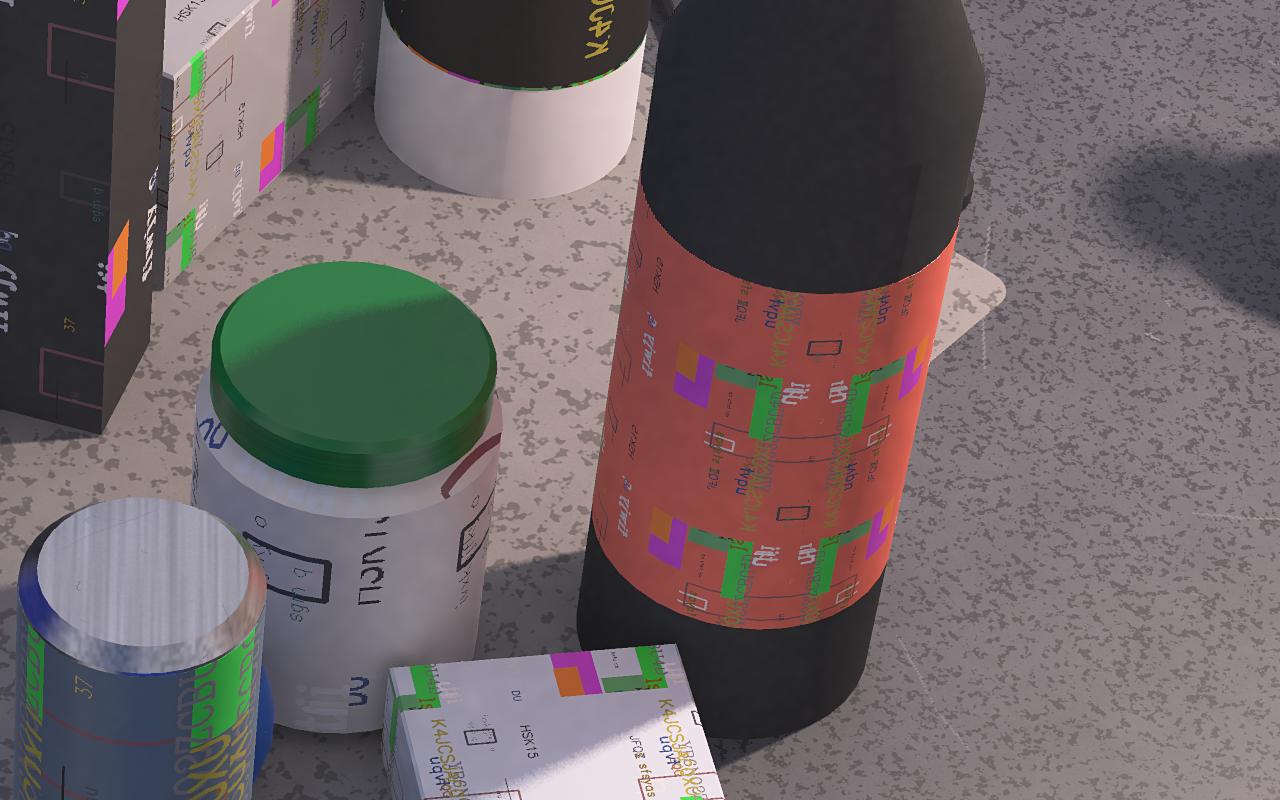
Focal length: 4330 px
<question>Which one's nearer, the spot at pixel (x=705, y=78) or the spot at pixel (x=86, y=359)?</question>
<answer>The spot at pixel (x=705, y=78)</answer>
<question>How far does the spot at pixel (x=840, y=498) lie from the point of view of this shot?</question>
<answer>About 104.2 centimeters</answer>
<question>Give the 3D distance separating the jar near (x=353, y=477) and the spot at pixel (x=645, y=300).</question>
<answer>About 8.0 centimeters</answer>
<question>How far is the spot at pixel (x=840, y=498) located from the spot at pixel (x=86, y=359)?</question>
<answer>About 21.5 centimeters</answer>
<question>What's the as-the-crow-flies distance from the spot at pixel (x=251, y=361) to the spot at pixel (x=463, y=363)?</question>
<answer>About 5.1 centimeters</answer>
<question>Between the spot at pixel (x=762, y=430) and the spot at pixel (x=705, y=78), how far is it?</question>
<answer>About 9.4 centimeters</answer>
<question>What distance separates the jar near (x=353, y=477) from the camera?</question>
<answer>About 101.6 centimeters</answer>
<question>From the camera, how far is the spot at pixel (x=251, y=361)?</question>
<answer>About 102.7 centimeters</answer>
